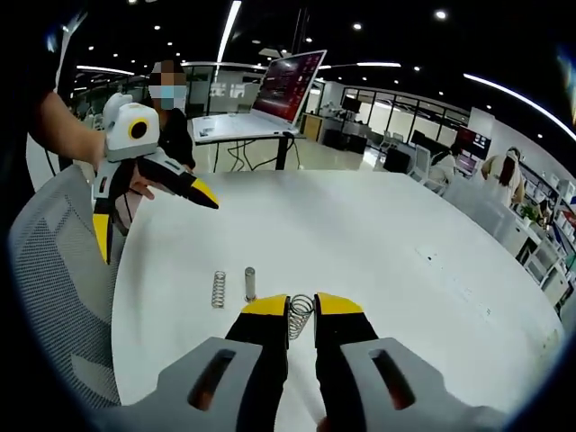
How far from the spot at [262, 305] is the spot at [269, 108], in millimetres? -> 603 millimetres
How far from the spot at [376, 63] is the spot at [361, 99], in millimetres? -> 2043 millimetres
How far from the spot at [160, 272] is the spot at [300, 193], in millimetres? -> 386 millimetres
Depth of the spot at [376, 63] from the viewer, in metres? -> 3.271 metres
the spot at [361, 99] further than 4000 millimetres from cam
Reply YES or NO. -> YES
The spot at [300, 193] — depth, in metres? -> 0.511 metres
